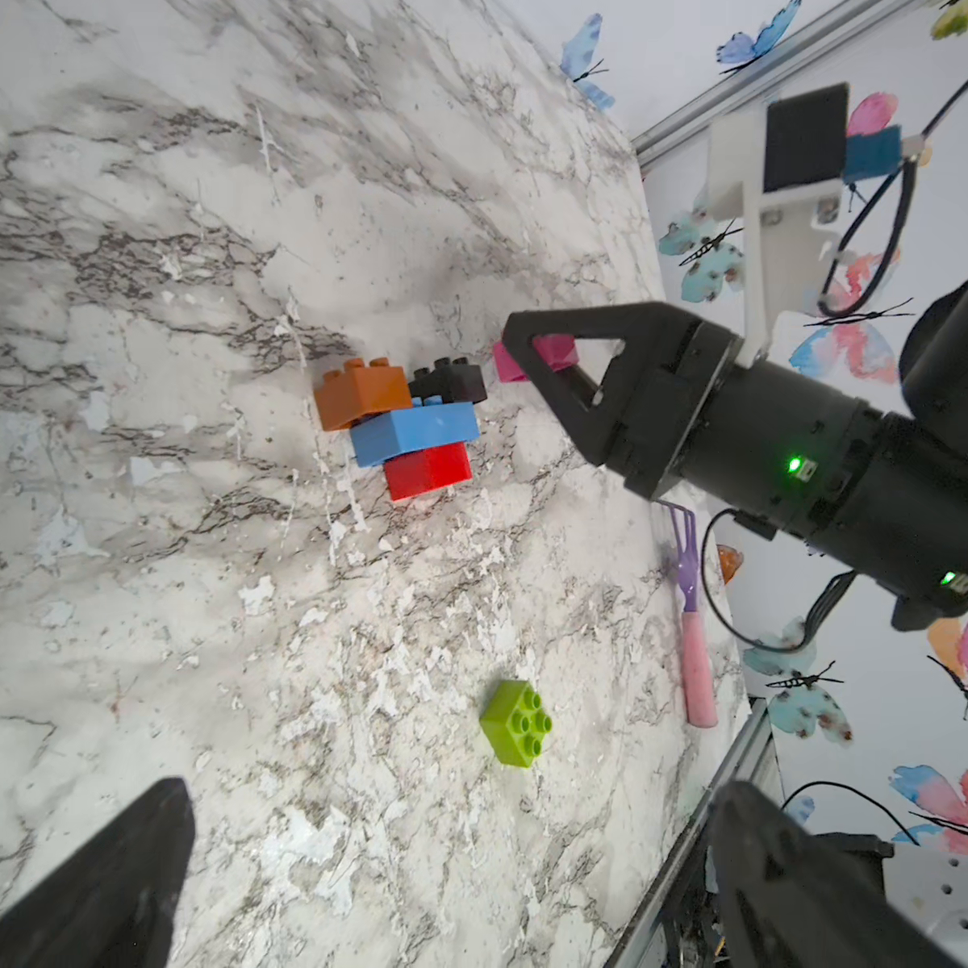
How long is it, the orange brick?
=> It comes to about 4.3 cm.
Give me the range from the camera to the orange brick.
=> Roughly 24.0 cm.
